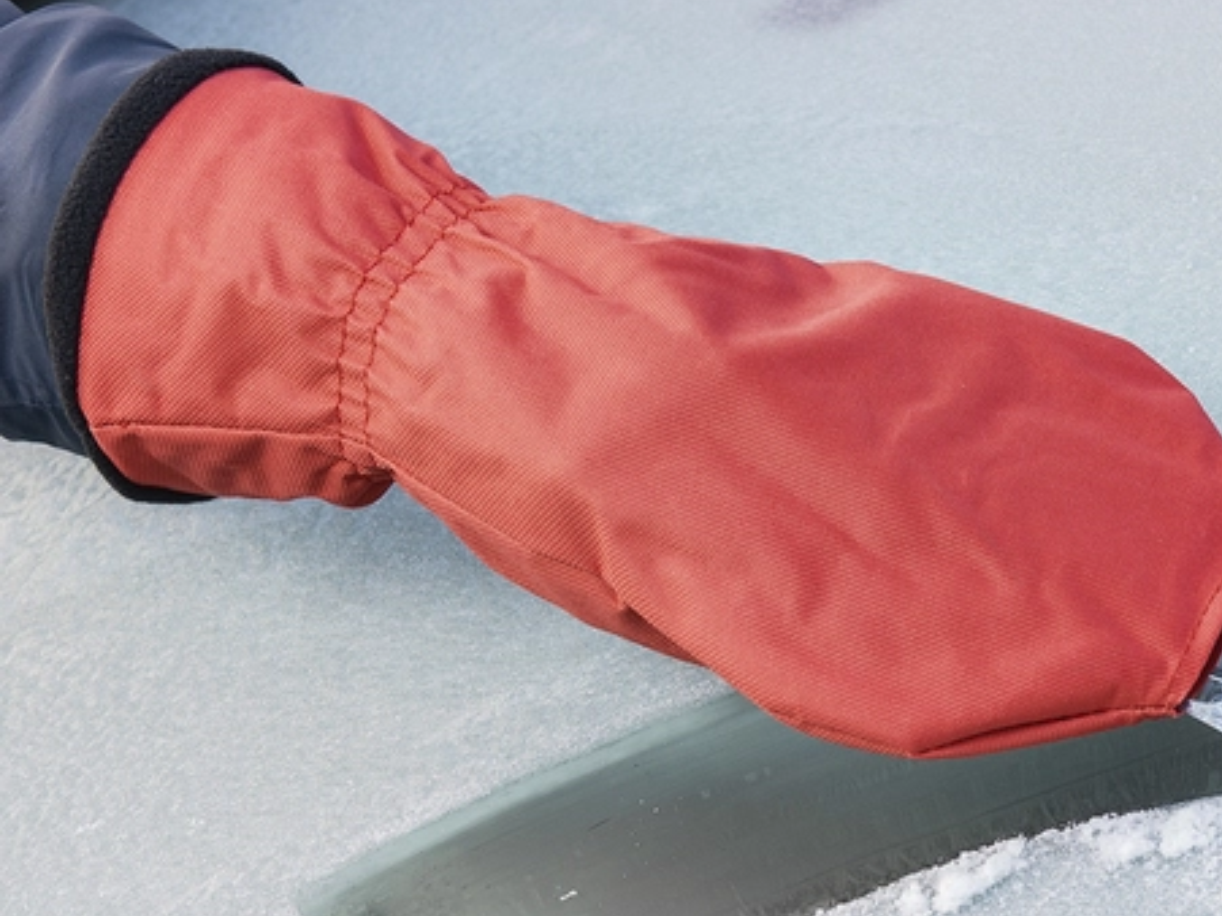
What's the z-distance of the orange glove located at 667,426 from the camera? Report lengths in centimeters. Approximately 67 cm
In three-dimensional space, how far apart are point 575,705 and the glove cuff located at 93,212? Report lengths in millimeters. Approximately 190 mm
